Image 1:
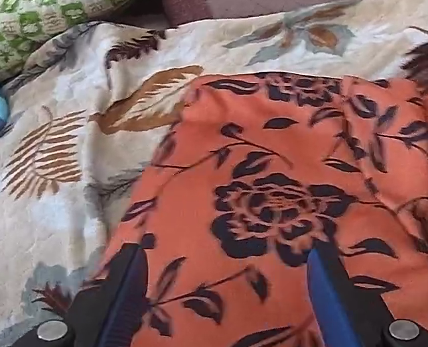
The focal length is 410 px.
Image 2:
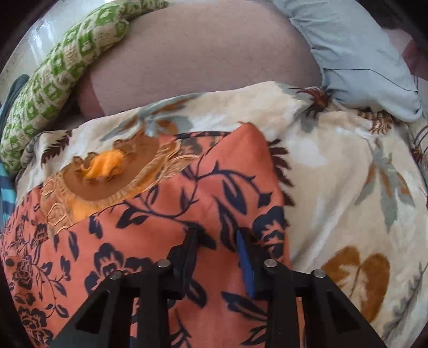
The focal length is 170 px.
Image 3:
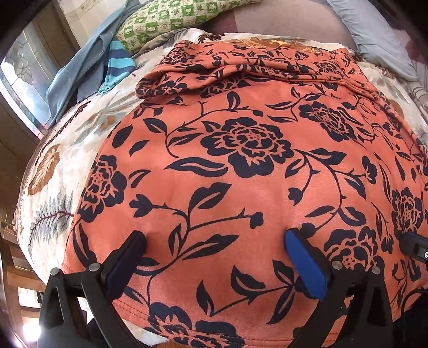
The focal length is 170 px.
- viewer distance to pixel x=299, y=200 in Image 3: 10.4 cm
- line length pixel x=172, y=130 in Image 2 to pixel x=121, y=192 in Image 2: 10.0 cm
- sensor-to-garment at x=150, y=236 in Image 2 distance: 11.0 cm
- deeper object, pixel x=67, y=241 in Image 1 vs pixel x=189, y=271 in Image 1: pixel x=67, y=241 in Image 1
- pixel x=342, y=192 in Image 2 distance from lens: 12.8 cm
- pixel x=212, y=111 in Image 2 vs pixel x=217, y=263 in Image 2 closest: pixel x=217, y=263 in Image 2
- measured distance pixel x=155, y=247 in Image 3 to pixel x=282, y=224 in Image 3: 8.9 cm
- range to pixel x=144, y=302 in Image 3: 8.8 cm
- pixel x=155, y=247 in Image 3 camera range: 10.6 cm
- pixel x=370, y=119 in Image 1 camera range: 24.6 cm
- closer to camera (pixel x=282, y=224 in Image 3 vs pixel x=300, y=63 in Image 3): pixel x=282, y=224 in Image 3
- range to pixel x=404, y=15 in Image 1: 37.7 cm
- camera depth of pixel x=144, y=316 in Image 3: 8.3 cm
